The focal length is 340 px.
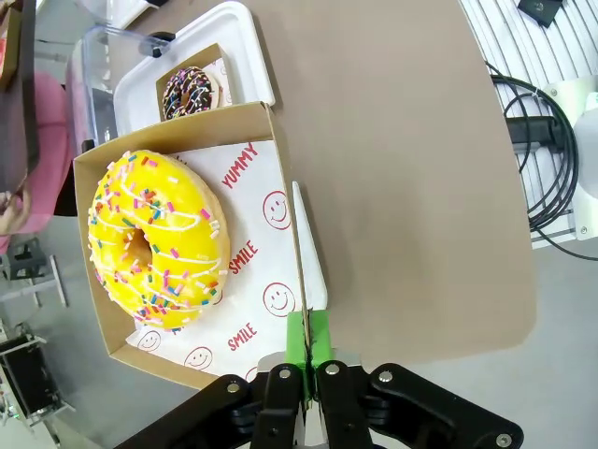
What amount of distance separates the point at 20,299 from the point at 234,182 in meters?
4.846

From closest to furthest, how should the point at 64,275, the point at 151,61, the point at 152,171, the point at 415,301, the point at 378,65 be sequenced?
the point at 152,171 < the point at 378,65 < the point at 415,301 < the point at 151,61 < the point at 64,275

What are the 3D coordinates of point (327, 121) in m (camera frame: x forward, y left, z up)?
(0.392, -0.034, 0.130)

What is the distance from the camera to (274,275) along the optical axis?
0.170m

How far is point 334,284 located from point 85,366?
342.2 centimetres

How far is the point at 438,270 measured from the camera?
36.6 centimetres

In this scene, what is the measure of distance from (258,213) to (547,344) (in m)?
1.265

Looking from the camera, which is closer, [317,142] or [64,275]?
[317,142]

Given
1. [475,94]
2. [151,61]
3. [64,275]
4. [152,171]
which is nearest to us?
[152,171]

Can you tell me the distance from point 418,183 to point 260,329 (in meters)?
0.262

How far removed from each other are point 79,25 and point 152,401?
9.988ft

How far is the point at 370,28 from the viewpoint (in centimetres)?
34.8

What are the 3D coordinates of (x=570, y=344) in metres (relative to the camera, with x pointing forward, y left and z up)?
(0.892, -0.988, -0.420)

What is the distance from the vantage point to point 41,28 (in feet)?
7.350

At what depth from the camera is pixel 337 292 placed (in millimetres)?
422

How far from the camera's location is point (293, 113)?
40.7cm

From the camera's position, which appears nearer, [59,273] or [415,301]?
[415,301]

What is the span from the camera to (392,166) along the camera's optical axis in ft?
1.213

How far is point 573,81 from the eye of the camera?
351 mm

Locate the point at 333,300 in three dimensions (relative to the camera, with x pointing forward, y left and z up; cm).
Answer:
(42.6, -4.4, -9.2)

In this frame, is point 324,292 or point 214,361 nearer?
point 214,361

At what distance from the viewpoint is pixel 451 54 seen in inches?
12.49

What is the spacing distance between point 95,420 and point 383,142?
4261 millimetres
